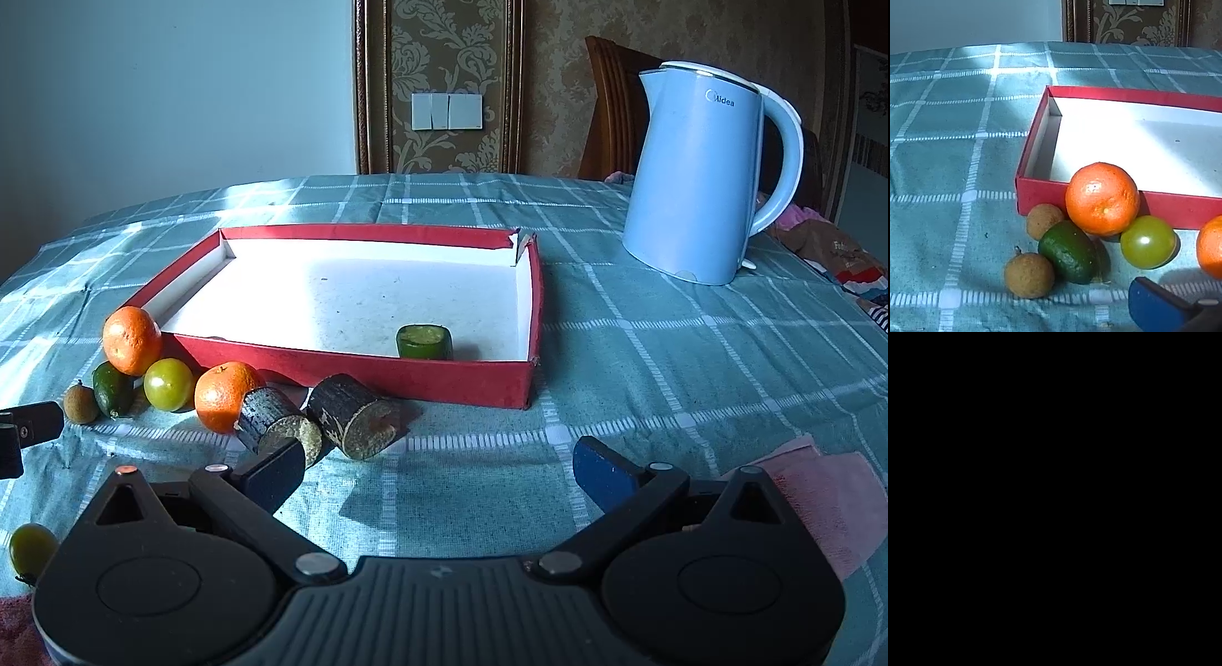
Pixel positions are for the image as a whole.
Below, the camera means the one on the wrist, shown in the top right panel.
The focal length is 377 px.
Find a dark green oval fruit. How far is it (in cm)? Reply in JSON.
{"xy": [1068, 251], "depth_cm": 21.4}
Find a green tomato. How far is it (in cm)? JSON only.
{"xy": [1147, 241], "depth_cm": 21.4}
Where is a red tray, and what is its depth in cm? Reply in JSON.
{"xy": [1191, 213], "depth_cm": 23.8}
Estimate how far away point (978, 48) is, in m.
0.68
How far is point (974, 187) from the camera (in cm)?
31.2
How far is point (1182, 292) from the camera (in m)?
0.21
